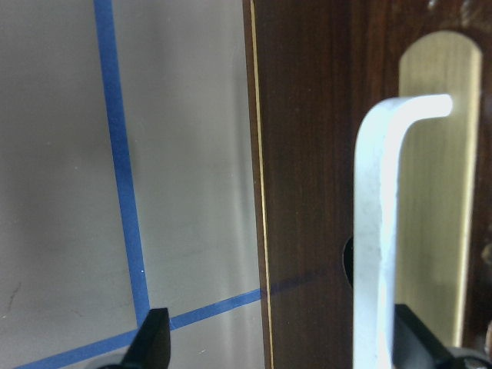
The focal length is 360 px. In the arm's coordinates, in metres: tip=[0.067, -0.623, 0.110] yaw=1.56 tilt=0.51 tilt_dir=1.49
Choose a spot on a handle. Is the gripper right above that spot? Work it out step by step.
Handle: pixel (387, 123)
Going straight down, the gripper lands at: (190, 247)
Error right in the image ≈ 0.009 m
Error up in the image ≈ 0.083 m
Image right, in the arm's axes = (cos(yaw), sin(yaw)) = (cos(1.56), sin(1.56)) = (0.011, 1.000)
Image up, in the arm's axes = (-sin(yaw), cos(yaw)) = (-1.000, 0.011)
Move = error right × image right + error up × image up = 0.009 × (0.011, 1.000) + 0.083 × (-1.000, 0.011) = (-0.083, 0.010) m
Goal = tip + move = (0.067, -0.623) + (-0.083, 0.010) = (-0.016, -0.613) m
Distance to move = √((-0.083)² + 0.010²) = 0.084 m
Lined up (within 0.02 m)? 0.084 ≥ 0.02, so no
